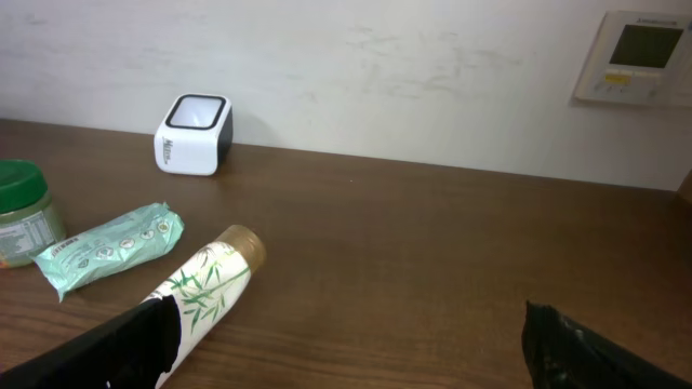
Q: A vertical line sweeps across the photo from left to right. Which does it reach last, the green packet located at (137, 237) or the green-lidded jar located at (32, 230)?
A: the green packet
Q: Facing the camera, which way do I nudge the green packet located at (137, 237) so it gets nearer the green-lidded jar located at (32, 230), my left or right?
A: right
